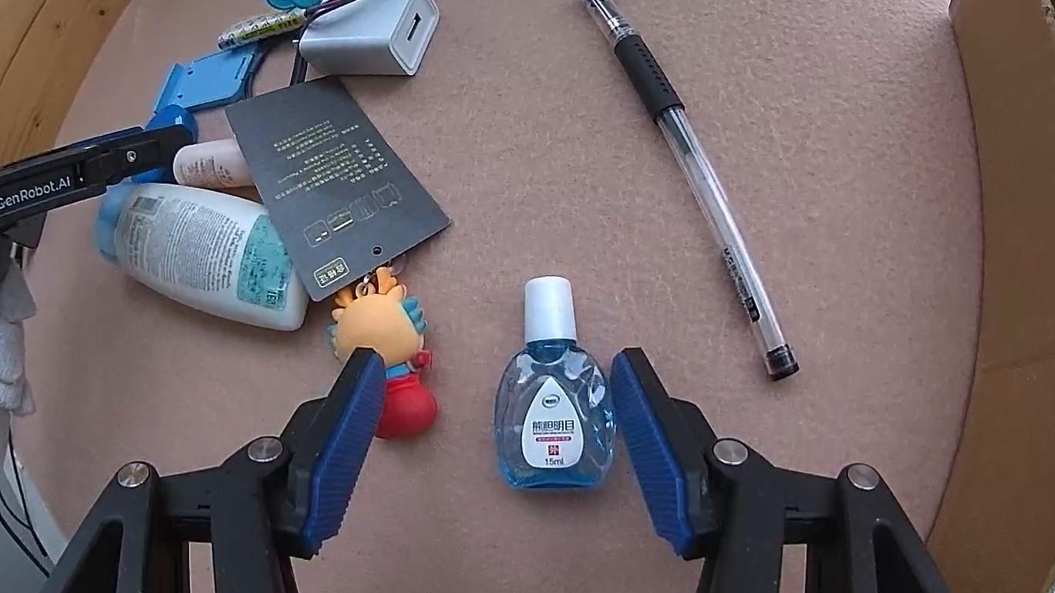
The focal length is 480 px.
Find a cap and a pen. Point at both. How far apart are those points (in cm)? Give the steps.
Cap: at (547, 296), depth ≈ 12.2 cm
Pen: at (667, 111), depth ≈ 13.1 cm
Gap in the image plane ≈ 6.4 cm
Depth gap = 13.1 - 12.2 = 0.9 cm
Distance = √(gap in the image plane² + depth gap²) = √(6.4² + 0.9²) = 6.5 cm
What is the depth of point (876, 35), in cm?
12.3
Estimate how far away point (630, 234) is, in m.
0.132
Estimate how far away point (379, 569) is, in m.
0.121
